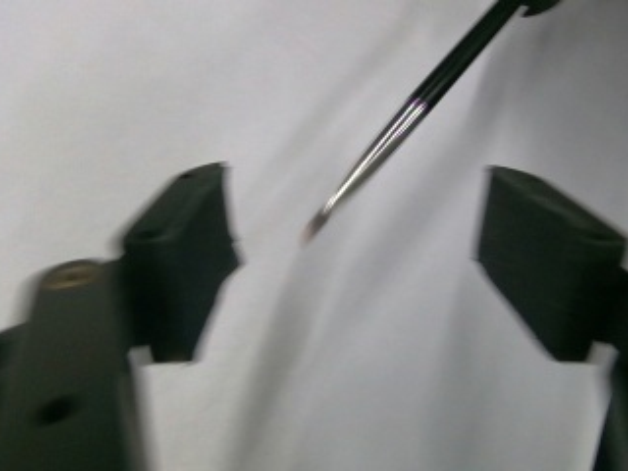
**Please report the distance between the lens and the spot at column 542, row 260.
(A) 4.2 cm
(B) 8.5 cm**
(B) 8.5 cm

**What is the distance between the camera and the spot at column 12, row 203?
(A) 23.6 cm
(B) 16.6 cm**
(B) 16.6 cm

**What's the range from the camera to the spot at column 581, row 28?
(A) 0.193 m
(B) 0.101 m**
(A) 0.193 m

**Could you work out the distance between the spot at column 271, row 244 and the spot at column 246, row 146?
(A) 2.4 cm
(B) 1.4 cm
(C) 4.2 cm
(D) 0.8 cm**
(C) 4.2 cm

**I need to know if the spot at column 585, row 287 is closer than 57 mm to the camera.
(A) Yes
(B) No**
(B) No

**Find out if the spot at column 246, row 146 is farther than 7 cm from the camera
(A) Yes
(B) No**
(A) Yes

